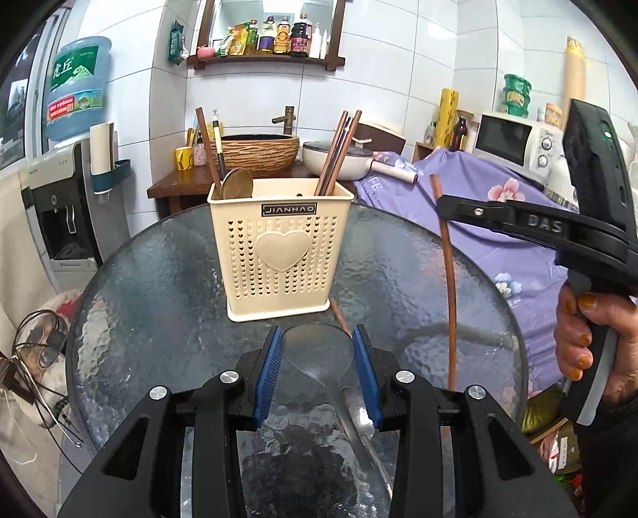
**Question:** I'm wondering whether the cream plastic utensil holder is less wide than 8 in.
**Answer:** Yes.

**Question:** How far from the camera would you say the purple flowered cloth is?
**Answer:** Approximately 21.8 in.

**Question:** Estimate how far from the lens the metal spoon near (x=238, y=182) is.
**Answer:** Approximately 9.4 in.

